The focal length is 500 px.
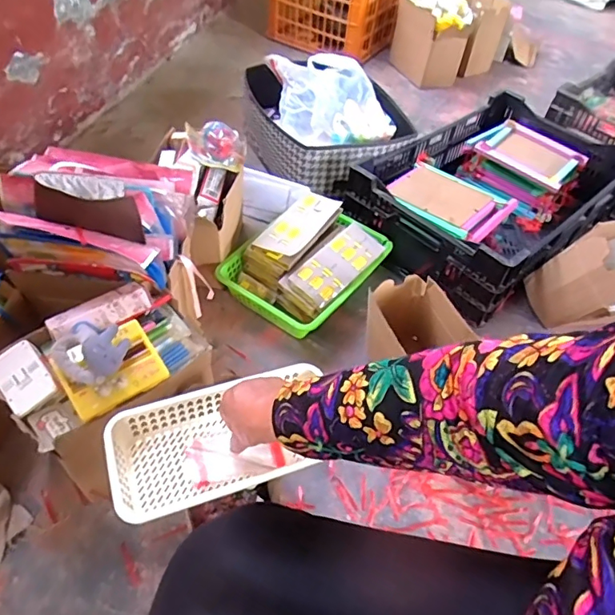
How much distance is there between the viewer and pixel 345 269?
0.981 meters

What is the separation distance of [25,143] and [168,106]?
1.742 feet

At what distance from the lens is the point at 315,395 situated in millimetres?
457

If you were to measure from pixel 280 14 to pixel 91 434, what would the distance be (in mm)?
1816

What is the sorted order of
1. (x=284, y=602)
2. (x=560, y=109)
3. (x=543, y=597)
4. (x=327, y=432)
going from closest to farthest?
(x=543, y=597)
(x=284, y=602)
(x=327, y=432)
(x=560, y=109)

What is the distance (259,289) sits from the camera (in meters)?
1.006

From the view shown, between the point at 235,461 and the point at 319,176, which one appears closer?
the point at 235,461

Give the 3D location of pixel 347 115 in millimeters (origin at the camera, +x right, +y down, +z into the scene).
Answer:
(100, -475, 1235)

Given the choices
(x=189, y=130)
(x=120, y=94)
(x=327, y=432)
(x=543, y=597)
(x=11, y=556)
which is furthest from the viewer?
(x=120, y=94)

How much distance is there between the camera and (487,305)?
986 millimetres

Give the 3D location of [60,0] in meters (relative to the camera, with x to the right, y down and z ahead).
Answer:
(-0.606, -0.753, 1.224)

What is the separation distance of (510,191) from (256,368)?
83.8 cm

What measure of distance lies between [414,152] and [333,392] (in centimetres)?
90.1

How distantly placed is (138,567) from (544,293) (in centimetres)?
89.2

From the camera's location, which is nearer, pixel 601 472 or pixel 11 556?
pixel 601 472

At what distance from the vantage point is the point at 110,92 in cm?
151.9

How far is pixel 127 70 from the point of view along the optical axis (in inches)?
62.67

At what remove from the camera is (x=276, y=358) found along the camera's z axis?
92.9 cm

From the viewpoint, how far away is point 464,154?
1317mm

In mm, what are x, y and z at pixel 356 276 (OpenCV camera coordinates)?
(97, -61, 986)

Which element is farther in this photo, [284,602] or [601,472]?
[284,602]

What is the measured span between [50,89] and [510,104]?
1.209 m

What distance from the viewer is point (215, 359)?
933 mm
